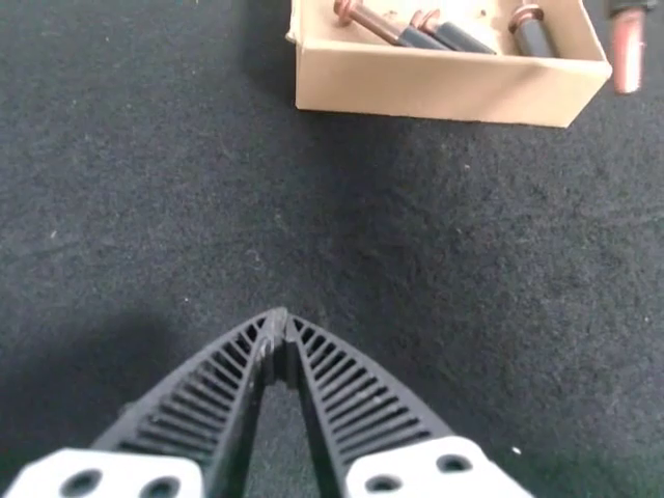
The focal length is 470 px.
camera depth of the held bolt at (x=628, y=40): 17.0 cm
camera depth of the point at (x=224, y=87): 23.1 cm
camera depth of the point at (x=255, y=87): 23.3 cm
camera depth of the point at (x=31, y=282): 17.7 cm
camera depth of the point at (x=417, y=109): 23.4 cm
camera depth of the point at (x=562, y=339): 19.1 cm
